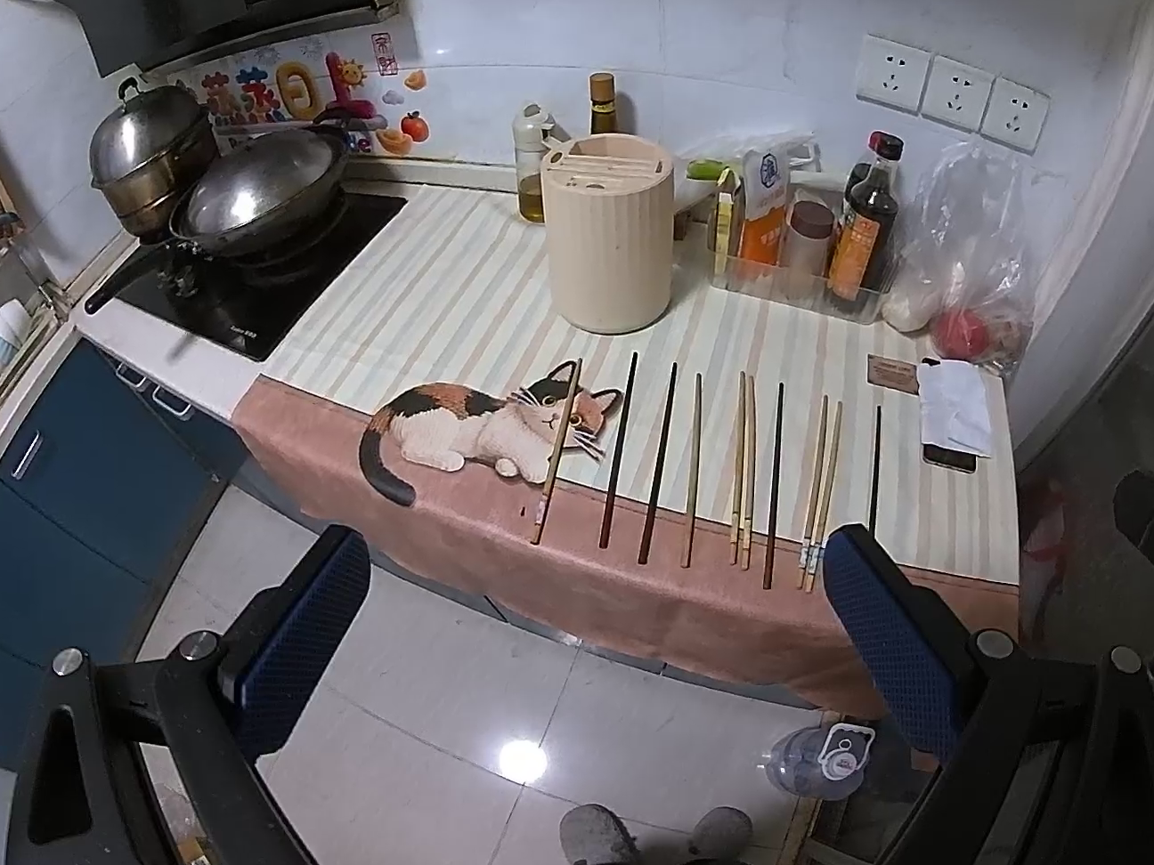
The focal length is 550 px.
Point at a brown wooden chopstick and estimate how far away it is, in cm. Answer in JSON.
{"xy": [658, 472], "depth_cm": 55.5}
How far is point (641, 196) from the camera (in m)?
0.536
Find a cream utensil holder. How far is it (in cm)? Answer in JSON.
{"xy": [608, 190], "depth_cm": 53.5}
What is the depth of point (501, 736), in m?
1.009
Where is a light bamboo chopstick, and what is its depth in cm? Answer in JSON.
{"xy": [569, 408], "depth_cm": 61.2}
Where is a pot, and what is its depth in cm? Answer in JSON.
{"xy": [153, 147], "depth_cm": 72.7}
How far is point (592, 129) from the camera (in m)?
0.713
